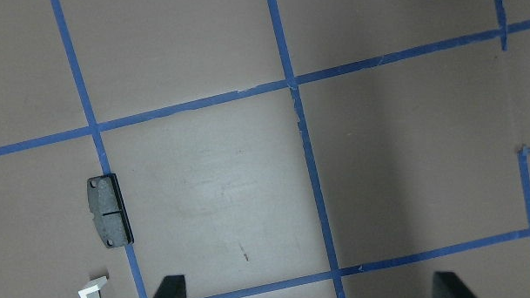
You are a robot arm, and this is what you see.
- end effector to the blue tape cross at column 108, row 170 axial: 0.321 metres.
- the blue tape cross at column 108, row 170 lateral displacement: Left: 0.215 metres.
